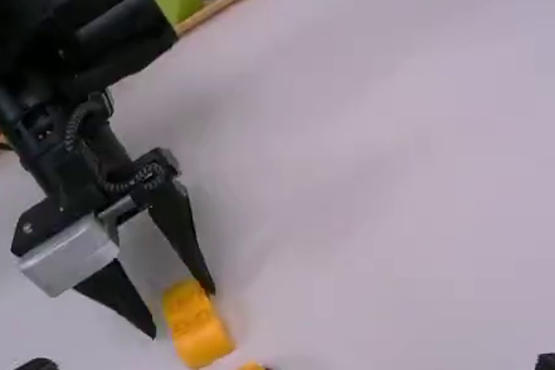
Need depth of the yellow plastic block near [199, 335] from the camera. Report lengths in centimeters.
around 31.8 centimeters
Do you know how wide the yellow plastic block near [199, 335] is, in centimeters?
around 3.2 centimeters
